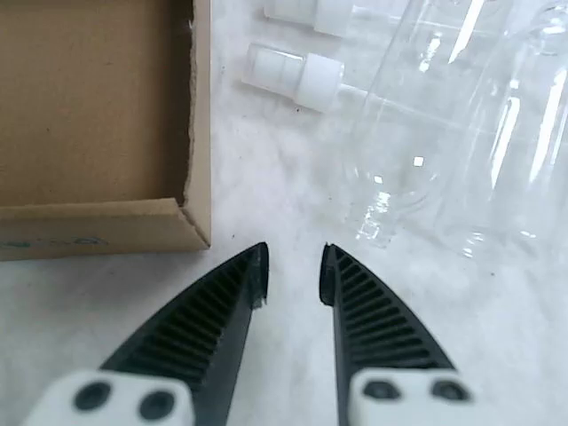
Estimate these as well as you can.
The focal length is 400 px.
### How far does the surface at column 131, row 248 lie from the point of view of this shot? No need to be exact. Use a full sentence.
The surface at column 131, row 248 sits 15 cm from the camera.

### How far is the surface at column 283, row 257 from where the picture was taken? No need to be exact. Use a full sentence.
From the lens, the surface at column 283, row 257 is about 17 cm away.

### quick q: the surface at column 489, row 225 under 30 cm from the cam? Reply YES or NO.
YES.

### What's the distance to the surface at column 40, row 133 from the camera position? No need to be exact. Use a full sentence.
Relative to the camera, the surface at column 40, row 133 sits at a depth of 18 cm.

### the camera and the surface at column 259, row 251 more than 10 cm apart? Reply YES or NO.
YES.

